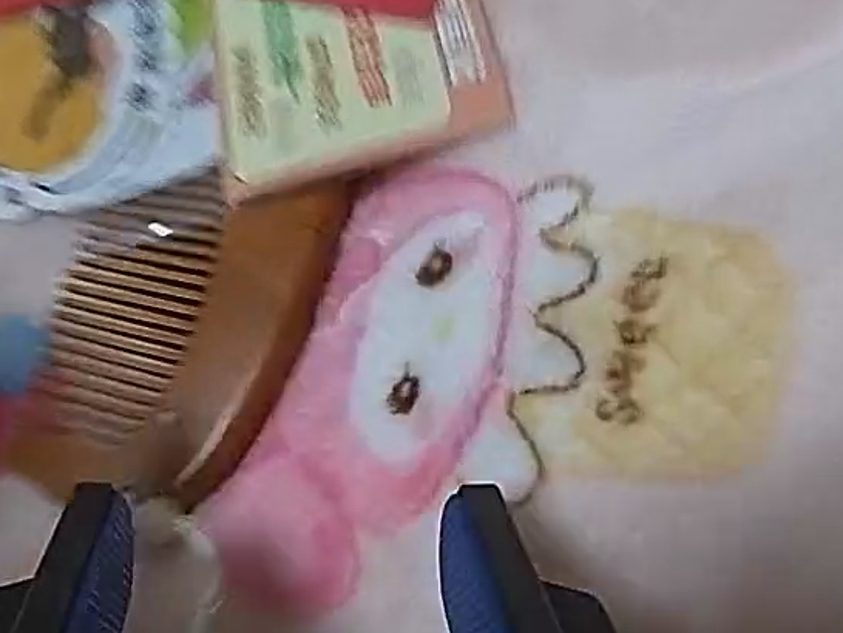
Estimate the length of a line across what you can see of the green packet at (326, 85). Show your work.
Real span ~ 5.2 cm
Edge pixels: (217, 95), (502, 70)
Apparent span = sqrt((502 - 217)**2 + (95 - 70)**2) = 286 px
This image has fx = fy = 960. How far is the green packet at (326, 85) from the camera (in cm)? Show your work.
Distance = focal length * real span / apparent span = 960 * 5.2 / 286 = 17.5 cm
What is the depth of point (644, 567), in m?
0.12
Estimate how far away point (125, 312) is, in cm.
16.7
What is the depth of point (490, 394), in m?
0.14
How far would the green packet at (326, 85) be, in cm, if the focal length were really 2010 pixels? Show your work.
Distance = focal length * real span / apparent span = 2010 * 5.2 / 286 = 36.5 cm
